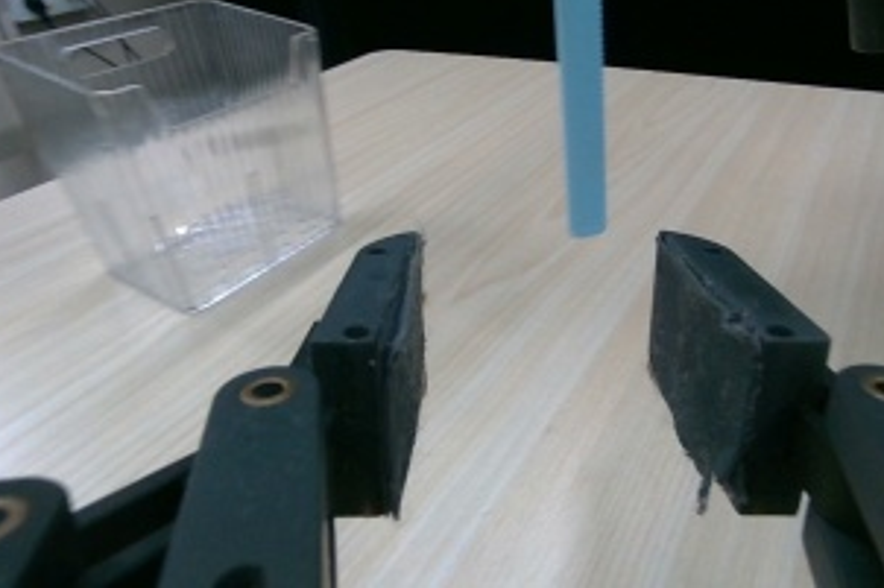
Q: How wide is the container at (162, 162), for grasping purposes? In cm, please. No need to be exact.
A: 12 cm
